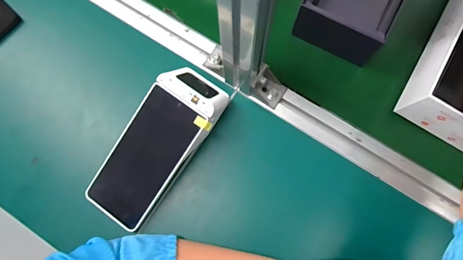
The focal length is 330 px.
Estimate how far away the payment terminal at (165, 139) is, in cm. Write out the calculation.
Endpoints: (202, 76), (108, 217)
Actual span ≈ 21.3 cm
Span in the image = √((202 - 108)² + (217 - 76)²) = 169 px
Depth = focal length · actual span / span in the image = 330 · 21.3 / 169 = 41.6 cm
